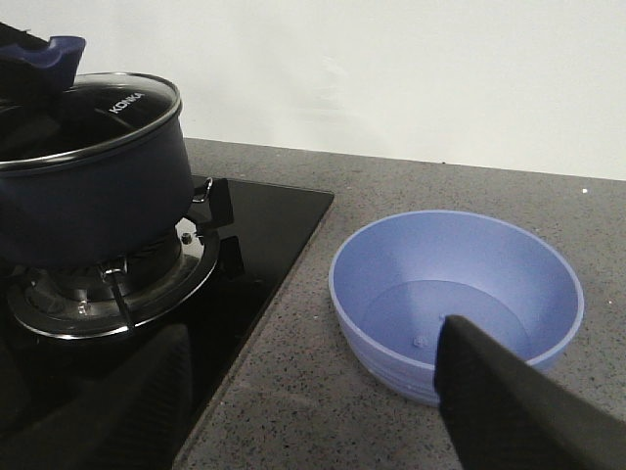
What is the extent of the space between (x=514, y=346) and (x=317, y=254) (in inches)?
7.45

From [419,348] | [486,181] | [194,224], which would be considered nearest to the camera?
[419,348]

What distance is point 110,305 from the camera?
0.371 m

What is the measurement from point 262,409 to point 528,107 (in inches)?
16.37

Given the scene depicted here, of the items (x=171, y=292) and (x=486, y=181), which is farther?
(x=486, y=181)

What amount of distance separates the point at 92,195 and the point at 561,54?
45.1cm

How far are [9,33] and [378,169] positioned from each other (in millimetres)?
379

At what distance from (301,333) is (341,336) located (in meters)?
0.031

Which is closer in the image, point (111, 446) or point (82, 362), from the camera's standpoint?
point (111, 446)

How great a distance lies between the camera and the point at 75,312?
1.209ft

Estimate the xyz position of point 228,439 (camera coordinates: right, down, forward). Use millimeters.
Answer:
(-54, 131, 296)

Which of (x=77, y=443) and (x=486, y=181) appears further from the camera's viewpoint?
(x=486, y=181)

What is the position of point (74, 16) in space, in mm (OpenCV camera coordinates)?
(-307, -264, 612)

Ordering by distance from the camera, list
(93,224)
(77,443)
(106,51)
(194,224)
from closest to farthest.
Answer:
(77,443)
(93,224)
(194,224)
(106,51)

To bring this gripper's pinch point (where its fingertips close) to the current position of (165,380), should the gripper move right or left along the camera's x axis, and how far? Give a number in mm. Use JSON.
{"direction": "left", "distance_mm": 30}

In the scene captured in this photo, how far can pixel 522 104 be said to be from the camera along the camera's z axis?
520 millimetres

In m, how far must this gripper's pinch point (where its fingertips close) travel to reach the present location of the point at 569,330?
0.200

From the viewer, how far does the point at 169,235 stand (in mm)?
403

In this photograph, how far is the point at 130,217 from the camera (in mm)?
322

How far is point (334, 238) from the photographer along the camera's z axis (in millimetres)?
462

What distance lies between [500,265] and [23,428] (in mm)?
335

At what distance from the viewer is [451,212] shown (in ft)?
1.156

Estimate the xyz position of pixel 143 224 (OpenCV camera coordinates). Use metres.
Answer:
(-0.120, 0.000, 0.331)

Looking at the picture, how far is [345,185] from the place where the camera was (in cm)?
54.6

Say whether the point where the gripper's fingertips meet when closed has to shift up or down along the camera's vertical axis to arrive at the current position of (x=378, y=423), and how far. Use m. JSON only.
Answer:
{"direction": "down", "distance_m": 0.091}

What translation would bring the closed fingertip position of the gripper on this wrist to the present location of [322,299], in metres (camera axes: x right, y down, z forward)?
(0.004, 0.029, 0.275)

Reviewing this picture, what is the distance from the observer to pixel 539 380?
3.29 inches
